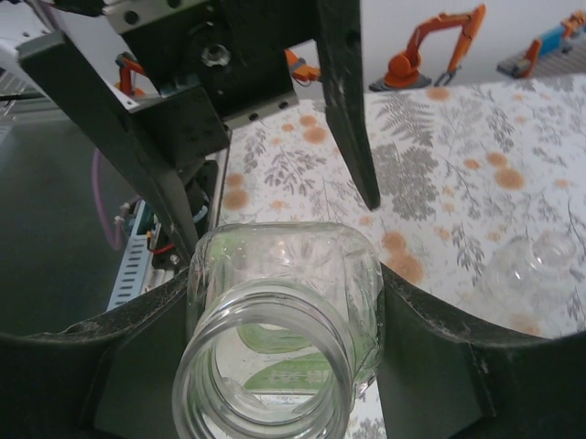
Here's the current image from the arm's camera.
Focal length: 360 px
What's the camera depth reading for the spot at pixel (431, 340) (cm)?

7.7 cm

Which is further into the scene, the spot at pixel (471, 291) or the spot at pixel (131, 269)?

the spot at pixel (131, 269)

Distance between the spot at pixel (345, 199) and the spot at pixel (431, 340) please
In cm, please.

46.1 cm

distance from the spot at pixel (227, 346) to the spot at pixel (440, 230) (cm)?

44.0 cm

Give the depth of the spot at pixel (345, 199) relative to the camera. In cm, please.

53.3 cm

